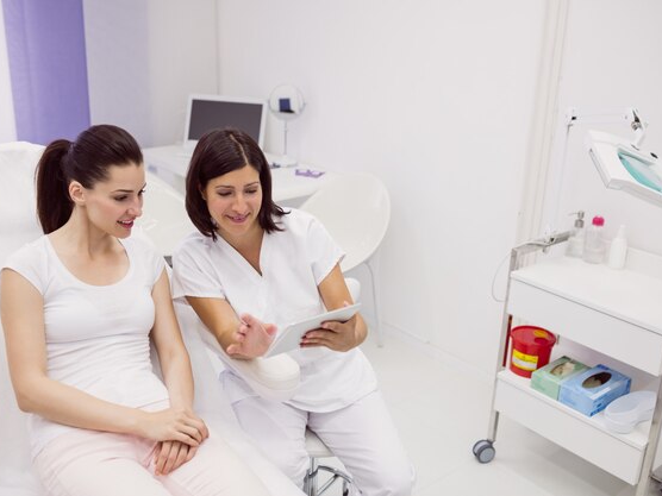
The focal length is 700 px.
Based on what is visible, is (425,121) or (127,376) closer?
(127,376)

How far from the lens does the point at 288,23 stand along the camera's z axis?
3.30m

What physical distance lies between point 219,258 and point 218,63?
2454 mm

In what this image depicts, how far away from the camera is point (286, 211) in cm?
168

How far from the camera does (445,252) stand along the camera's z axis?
109 inches

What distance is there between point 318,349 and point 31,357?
608 mm

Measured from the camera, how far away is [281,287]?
5.39 feet

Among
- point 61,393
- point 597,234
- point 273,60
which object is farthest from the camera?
point 273,60

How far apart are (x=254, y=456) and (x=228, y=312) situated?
0.32m

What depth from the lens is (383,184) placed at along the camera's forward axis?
115 inches

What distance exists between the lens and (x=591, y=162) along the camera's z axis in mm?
2217

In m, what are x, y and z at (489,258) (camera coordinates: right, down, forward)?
(0.60, 0.04, 2.61)

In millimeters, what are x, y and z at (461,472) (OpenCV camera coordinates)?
(414, 715, 2216)

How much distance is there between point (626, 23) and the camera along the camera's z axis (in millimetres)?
2037

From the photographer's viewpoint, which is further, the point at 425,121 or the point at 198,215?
the point at 425,121

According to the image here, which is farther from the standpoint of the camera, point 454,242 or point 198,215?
point 454,242

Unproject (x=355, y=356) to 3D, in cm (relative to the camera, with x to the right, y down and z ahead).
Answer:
(6, 27, 171)

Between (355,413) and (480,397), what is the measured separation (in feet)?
3.86

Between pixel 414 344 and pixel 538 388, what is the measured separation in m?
0.98

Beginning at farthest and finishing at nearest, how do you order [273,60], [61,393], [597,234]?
[273,60] → [597,234] → [61,393]

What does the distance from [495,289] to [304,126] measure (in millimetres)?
1266

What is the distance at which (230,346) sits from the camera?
57.3 inches

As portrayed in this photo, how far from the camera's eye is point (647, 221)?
2087mm
